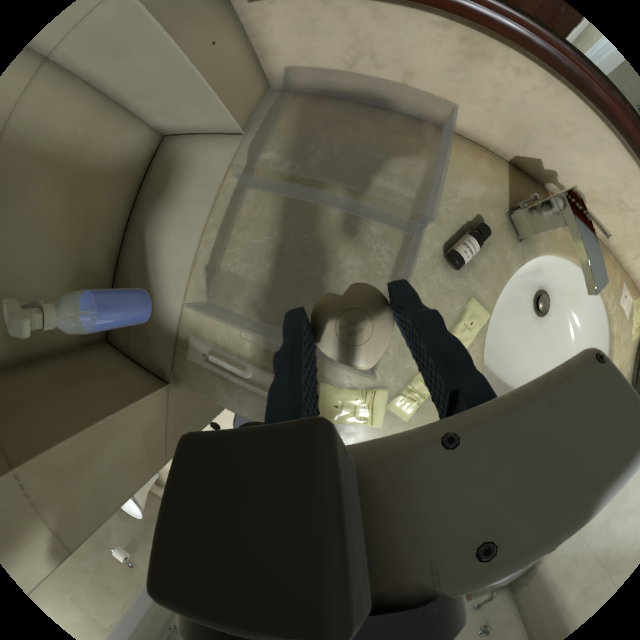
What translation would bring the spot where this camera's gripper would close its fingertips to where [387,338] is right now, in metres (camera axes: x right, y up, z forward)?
(0.042, -0.010, -0.008)

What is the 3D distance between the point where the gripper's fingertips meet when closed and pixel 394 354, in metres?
0.222

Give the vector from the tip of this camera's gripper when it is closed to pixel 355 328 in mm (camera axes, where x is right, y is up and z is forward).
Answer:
(24, -4, -7)

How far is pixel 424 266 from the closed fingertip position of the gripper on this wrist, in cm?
23.7

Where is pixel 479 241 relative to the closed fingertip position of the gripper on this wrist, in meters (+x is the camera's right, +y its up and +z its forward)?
(0.220, 0.106, 0.129)

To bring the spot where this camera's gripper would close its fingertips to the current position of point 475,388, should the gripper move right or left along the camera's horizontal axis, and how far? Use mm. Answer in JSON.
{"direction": "right", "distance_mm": 51}

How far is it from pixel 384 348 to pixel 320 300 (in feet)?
0.144

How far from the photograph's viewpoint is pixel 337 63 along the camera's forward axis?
206mm

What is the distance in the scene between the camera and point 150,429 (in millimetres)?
332

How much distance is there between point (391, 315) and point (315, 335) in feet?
0.141

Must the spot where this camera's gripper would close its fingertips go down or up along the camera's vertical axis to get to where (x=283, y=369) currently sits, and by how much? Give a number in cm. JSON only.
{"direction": "down", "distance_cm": 1.9}

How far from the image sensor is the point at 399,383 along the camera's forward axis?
0.328 metres

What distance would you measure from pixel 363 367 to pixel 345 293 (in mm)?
42

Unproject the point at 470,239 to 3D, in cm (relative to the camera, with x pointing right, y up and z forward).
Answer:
(20.1, 10.8, 26.9)

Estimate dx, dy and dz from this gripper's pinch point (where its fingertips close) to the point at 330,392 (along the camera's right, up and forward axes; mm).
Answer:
(20, -104, 202)

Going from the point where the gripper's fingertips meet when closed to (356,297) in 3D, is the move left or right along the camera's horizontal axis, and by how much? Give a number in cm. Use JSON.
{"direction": "right", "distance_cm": 2.5}

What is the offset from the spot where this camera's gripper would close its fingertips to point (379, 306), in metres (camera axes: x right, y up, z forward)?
(0.037, 0.008, -0.010)

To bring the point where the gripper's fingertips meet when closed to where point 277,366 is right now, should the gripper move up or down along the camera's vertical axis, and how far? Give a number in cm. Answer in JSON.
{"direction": "down", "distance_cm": 1.8}

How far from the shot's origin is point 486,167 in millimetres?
272

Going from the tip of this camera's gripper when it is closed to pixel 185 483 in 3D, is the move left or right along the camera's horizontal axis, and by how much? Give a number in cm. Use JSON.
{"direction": "left", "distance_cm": 1.7}
